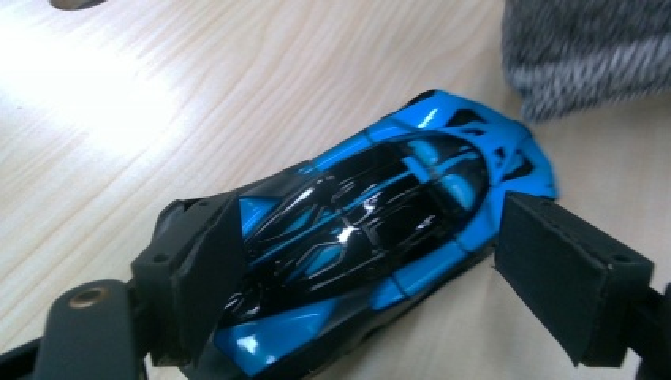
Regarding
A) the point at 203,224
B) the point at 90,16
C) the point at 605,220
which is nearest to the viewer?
the point at 203,224

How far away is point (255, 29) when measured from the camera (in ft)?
0.691

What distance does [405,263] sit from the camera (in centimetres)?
10.7

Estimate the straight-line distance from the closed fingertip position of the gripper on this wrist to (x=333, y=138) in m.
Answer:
0.063

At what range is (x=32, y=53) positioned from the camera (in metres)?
0.209

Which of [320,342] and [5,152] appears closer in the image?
[320,342]

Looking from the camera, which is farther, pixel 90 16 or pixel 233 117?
pixel 90 16

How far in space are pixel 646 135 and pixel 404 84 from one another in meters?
0.115

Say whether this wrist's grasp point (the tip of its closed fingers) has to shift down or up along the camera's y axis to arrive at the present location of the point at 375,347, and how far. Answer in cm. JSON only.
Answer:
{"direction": "down", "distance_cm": 4.8}

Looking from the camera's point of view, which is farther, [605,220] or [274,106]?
[274,106]

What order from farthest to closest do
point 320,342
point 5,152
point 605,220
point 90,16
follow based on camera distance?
point 90,16 > point 5,152 > point 605,220 > point 320,342

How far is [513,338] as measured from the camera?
11.9cm

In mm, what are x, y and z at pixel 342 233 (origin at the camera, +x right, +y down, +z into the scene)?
(2, 13, 106)

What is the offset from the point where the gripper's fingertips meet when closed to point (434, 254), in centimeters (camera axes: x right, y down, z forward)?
(2.2, 1.3, -0.3)

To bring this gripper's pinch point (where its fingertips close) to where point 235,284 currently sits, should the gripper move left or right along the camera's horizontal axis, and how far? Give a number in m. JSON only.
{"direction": "left", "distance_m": 0.035}

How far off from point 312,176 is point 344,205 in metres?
0.019

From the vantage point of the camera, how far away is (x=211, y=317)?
74 millimetres

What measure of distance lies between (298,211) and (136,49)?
17.0cm

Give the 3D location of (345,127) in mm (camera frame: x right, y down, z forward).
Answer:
(5, -31, 170)

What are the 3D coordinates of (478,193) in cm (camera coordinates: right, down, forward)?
(5.0, 0.1, 12.1)

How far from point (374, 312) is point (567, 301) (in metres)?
0.051

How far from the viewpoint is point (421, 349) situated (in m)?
0.119

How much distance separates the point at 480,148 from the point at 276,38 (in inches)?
5.49

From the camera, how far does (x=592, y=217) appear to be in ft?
0.459

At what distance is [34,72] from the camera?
201mm

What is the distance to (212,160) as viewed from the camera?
16.3cm

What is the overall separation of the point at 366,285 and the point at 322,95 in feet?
0.365
